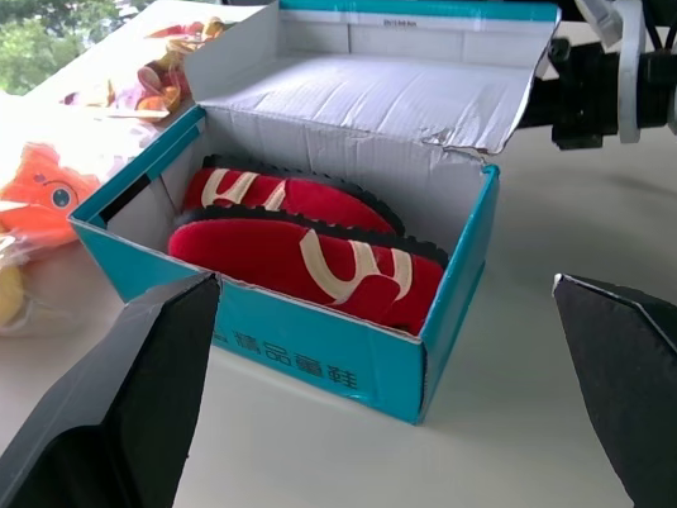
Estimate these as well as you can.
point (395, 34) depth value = 39.5 centimeters
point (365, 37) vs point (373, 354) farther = Point (365, 37)
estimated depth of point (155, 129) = 46.5 centimeters
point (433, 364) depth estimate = 25.0 centimeters
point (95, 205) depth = 30.4 centimeters
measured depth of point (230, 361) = 32.1 centimeters
